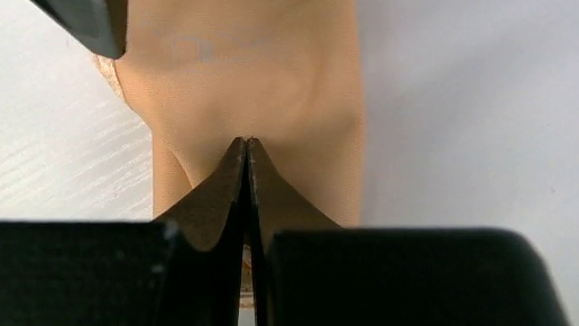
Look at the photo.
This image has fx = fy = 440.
The off-center distance of the napkin seen at <250, 54> from the gripper centerline is 0.1 in to the right.
The napkin seen at <250, 54> lies ahead of the gripper tips, along the gripper axis, by 1.4 in.
